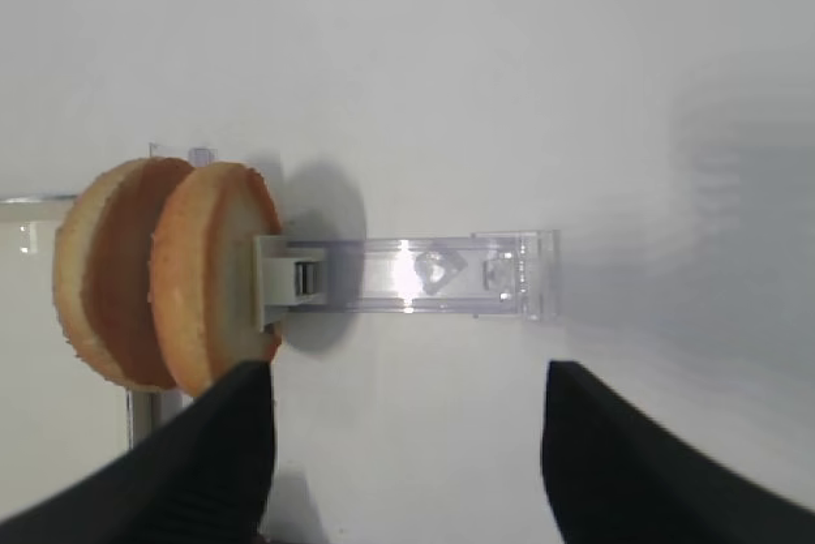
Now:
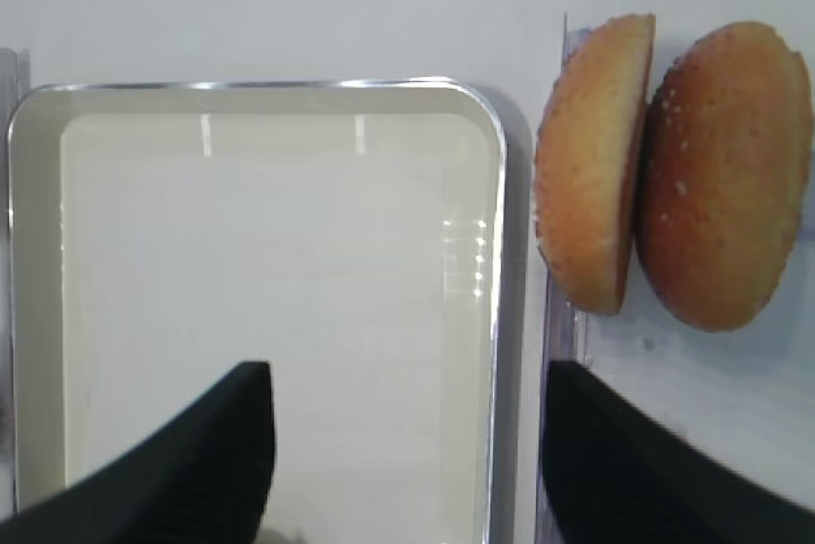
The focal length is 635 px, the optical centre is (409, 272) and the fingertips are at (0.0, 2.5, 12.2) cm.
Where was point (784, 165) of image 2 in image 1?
[188, 280]
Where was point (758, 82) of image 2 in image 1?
[175, 220]
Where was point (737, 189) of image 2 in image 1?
[160, 300]
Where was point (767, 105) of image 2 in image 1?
[178, 237]
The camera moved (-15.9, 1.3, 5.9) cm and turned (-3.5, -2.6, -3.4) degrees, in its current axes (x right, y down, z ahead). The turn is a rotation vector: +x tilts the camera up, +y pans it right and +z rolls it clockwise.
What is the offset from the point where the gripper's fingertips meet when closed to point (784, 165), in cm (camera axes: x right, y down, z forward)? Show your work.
Match in image 1: (188, 280)
Lens distortion: small
Without the rotation = (188, 280) rotated by (3.5, 2.6, 3.4) degrees = (221, 229)
Parallax in x = 221 − 784 = -563 px
Pixels from centre = 221 − 409 = -188 px
Depth = (focal length × move right − pixels from centre × move ahead) ÷ parallax = (635 × (-15.9) − (-188) × 5.9) ÷ (-563) = (-10096.5 − (-1109.2)) ÷ (-563) = -8987.3 ÷ (-563) = 16.0 cm
Right of the camera = (x − centre x) × depth ÷ focal length = (784 − 409) × 16.0 ÷ 635 = 9.4 cm
Down from the camera = (y − centre y) × depth ÷ focal length = (165 − 272) × 16.0 ÷ 635 = -2.7 cm
Offset = (right, down, depth) − fingertips = (9.4, -2.7, 16.0) − (0.0, 2.5, 12.2) = (9.4, -5.2, 3.8) cm
Between the fingers? no
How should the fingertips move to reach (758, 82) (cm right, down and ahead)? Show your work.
Match in image 1: (175, 220)
Lens distortion: small
Without the rotation = (175, 220) rotated by (3.5, 2.6, 3.4) degrees = (210, 169)
Parallax in x = 210 − 758 = -548 px
Pixels from centre = 210 − 409 = -199 px
Depth = (focal length × move right − pixels from centre × move ahead) ÷ parallax = (635 × (-15.9) − (-199) × 5.9) ÷ (-548) = (-10096.5 − (-1174.1)) ÷ (-548) = -8922.4 ÷ (-548) = 16.3 cm
Right of the camera = (x − centre x) × depth ÷ focal length = (758 − 409) × 16.3 ÷ 635 = 9.0 cm
Down from the camera = (y − centre y) × depth ÷ focal length = (82 − 272) × 16.3 ÷ 635 = -4.9 cm
Offset = (right, down, depth) − fingertips = (9.0, -4.9, 16.3) − (0.0, 2.5, 12.2) = (9.0, -7.4, 4.1) cm
Between the fingers? no
